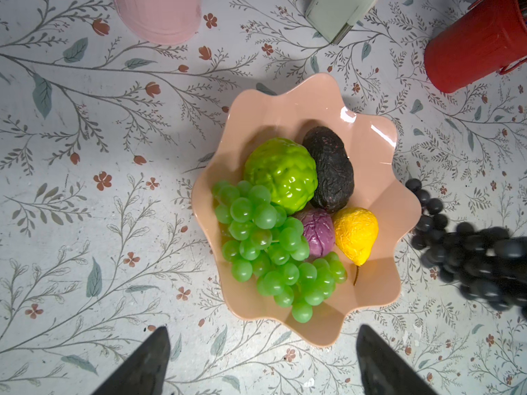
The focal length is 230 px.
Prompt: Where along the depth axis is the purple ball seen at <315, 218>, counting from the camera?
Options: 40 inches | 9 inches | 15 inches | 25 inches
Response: 9 inches

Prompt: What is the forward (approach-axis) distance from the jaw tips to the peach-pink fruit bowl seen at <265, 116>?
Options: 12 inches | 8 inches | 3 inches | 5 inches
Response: 8 inches

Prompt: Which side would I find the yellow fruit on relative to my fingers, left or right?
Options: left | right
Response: right

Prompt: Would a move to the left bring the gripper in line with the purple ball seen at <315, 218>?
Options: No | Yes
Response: No

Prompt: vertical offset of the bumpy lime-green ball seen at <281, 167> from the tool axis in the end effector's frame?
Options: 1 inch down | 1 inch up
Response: 1 inch up

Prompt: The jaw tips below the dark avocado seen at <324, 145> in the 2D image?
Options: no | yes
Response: yes

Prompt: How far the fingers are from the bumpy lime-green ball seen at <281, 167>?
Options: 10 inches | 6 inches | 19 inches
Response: 6 inches

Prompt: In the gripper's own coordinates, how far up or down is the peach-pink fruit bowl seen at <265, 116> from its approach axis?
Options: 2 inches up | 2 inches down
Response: 2 inches up

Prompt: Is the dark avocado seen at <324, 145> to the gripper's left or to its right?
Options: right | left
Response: right

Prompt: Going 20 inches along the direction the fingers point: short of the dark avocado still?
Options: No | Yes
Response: No

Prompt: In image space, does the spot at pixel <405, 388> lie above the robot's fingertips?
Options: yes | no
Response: no

